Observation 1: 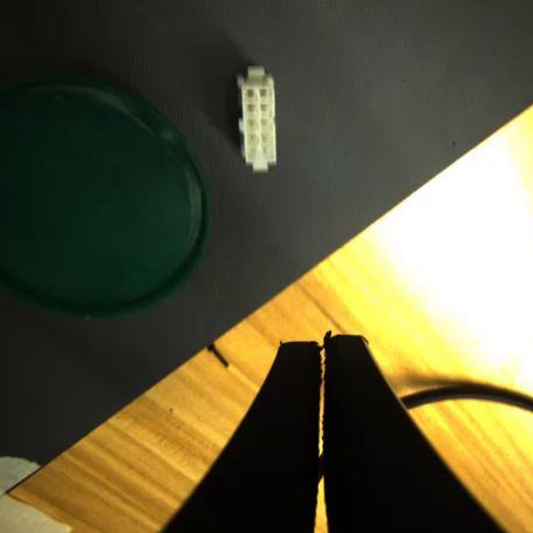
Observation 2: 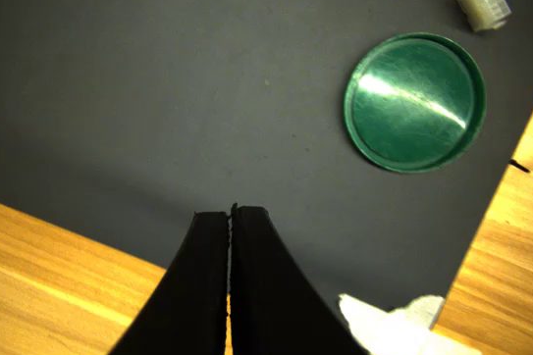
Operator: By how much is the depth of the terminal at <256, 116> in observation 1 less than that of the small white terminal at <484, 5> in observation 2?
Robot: 121 mm.
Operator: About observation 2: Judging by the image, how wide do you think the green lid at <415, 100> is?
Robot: About 79 mm.
